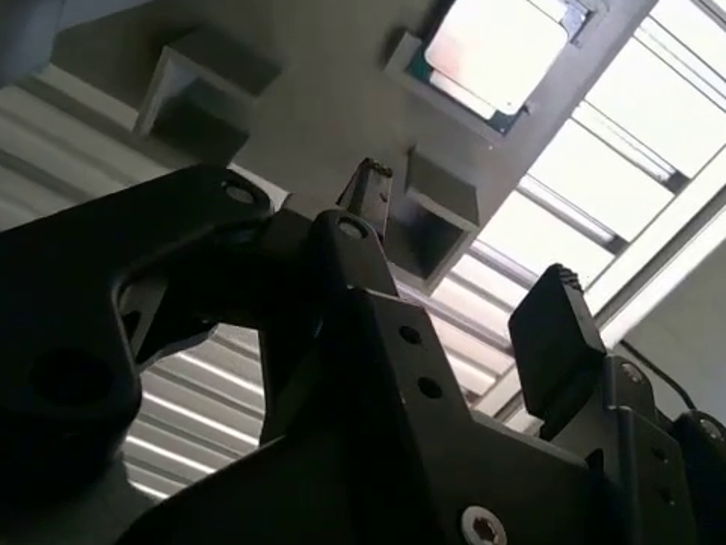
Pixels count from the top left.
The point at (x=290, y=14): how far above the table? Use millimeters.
0

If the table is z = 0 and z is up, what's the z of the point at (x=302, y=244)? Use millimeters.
148

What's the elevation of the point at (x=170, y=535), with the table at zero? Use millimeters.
208

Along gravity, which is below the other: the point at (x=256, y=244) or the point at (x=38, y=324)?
point at (x=256, y=244)

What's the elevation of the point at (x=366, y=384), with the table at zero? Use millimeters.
184

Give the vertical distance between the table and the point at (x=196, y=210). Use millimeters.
155

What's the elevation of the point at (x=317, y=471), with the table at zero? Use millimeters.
195

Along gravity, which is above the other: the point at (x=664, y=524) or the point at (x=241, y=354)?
point at (x=664, y=524)

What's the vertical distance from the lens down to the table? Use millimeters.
242

